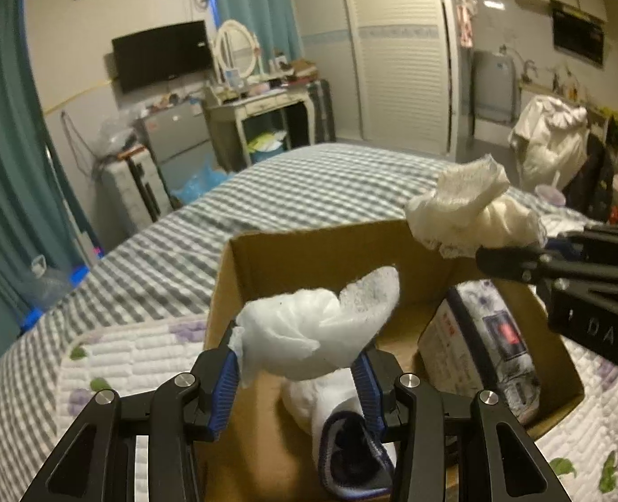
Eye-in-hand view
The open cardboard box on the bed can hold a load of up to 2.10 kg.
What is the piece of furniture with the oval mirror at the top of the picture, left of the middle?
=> A dressing table
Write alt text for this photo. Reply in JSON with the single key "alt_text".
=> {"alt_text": "Black grippers hold pale cloth items above an open cardboard box on a bed with a checked cover."}
How far off is the white crumpled cloth at (x=316, y=333) from whoever took this picture?
=> 92 millimeters
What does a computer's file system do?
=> It organises how files are stored, named and found on a drive.
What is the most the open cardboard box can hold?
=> 2.10 kg
The printed tissue pack at (x=481, y=347) — depth?
=> 145 millimeters
Let me know whether the cream garment at (x=472, y=213) is farther from the camera than 150 millimeters.
=> Nope
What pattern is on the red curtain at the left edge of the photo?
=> The curtain is teal, not red.
